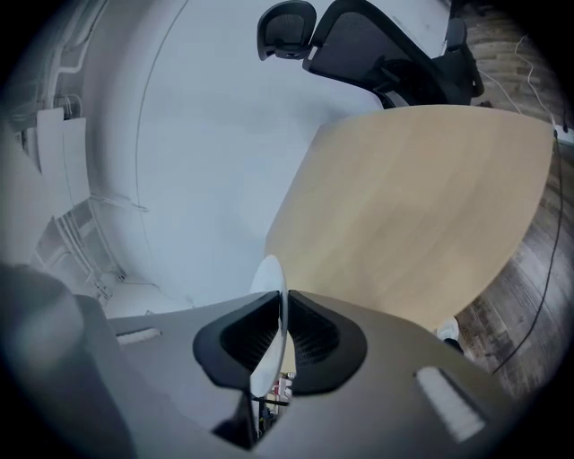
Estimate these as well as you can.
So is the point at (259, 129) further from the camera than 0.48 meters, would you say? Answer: Yes.
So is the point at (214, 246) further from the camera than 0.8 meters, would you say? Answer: Yes.
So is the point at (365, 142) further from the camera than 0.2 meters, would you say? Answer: Yes.
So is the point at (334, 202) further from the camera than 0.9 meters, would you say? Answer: No.
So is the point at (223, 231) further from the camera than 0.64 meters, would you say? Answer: Yes.
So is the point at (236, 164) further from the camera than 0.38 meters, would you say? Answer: Yes.
